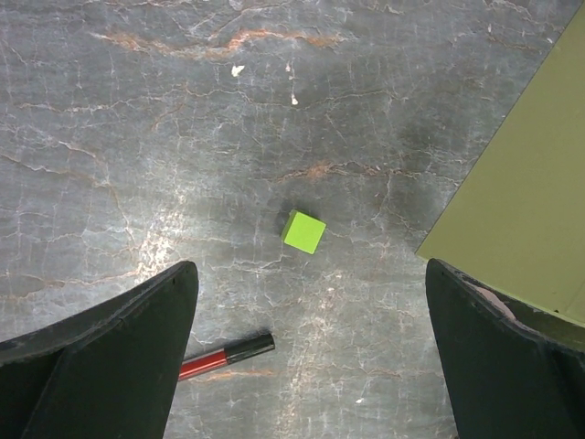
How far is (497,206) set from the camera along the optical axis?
10.64 inches

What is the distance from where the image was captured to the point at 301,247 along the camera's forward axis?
0.960ft

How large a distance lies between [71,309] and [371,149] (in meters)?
0.258

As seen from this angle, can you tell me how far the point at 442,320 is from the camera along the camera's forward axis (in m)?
0.125

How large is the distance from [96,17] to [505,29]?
0.320 meters

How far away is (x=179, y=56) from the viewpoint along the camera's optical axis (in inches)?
11.45

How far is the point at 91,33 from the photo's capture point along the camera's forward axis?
0.924 ft

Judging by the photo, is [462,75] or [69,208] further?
[462,75]

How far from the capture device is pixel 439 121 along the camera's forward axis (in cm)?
32.3

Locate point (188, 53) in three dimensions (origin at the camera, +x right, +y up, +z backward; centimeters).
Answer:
(-7.5, 12.1, -29.2)

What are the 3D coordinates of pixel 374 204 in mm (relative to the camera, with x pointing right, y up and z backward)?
(68, 12, -322)

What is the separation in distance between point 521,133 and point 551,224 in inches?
4.39

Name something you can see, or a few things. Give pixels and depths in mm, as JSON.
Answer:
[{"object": "small green cube", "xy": [303, 231], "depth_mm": 292}, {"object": "red pencil", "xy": [228, 355], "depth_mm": 308}]

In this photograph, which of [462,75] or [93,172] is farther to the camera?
[462,75]

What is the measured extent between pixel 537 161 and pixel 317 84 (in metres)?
0.168

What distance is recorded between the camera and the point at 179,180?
0.300 m

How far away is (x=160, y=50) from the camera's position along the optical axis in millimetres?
289
